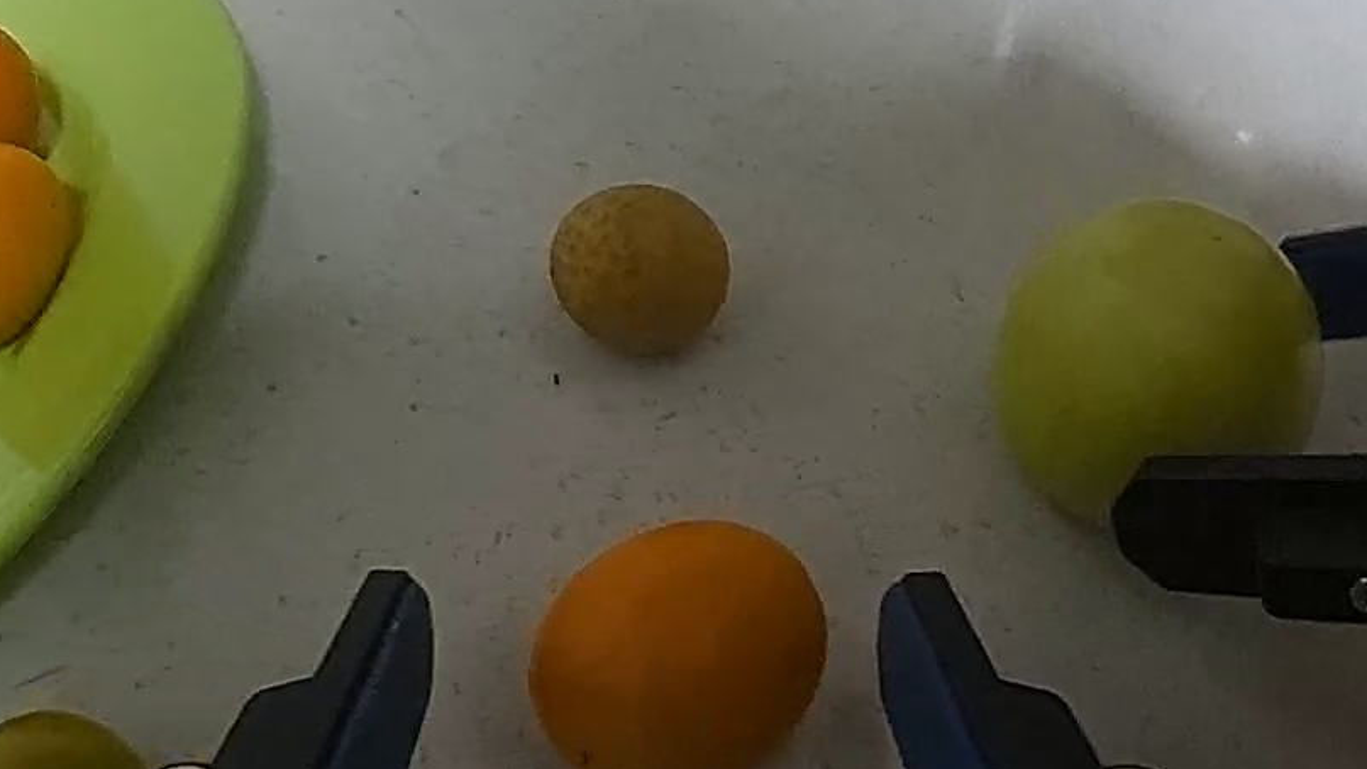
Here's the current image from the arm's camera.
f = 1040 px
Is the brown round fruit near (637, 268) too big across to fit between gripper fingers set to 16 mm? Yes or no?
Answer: yes
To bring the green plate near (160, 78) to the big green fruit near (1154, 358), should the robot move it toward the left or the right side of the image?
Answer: right
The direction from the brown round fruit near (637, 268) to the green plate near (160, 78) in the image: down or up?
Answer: up
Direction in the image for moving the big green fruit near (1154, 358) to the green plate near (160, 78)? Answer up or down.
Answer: up
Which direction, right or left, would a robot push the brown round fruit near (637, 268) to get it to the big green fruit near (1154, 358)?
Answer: right
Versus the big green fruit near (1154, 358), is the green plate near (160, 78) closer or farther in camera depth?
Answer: farther
